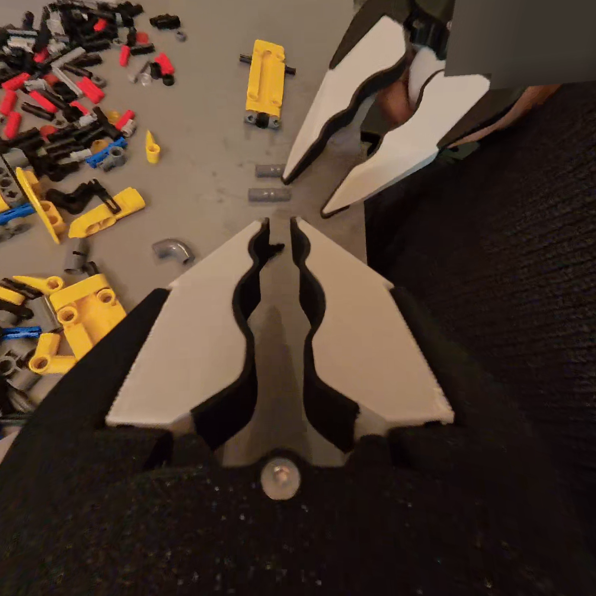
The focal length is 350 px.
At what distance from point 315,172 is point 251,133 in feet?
0.162

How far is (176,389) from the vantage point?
0.071 metres

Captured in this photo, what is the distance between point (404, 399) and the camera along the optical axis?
0.071 metres

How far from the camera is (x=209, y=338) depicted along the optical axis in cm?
8.1

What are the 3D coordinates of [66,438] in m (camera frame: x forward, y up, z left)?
(0.062, -0.024, 0.040)

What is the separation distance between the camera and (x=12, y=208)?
0.157m

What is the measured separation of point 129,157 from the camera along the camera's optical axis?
185mm

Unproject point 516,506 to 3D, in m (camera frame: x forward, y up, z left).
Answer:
(0.058, -0.031, -0.033)

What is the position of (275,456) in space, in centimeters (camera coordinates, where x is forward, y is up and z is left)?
(15.5, -6.5, 1.0)

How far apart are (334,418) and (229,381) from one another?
2.3 centimetres

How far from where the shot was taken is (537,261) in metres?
0.177

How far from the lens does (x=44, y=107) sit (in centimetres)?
17.6

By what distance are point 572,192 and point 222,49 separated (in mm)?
237

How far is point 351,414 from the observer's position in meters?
0.071

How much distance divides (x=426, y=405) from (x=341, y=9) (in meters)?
0.359

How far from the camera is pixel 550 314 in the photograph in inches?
6.69
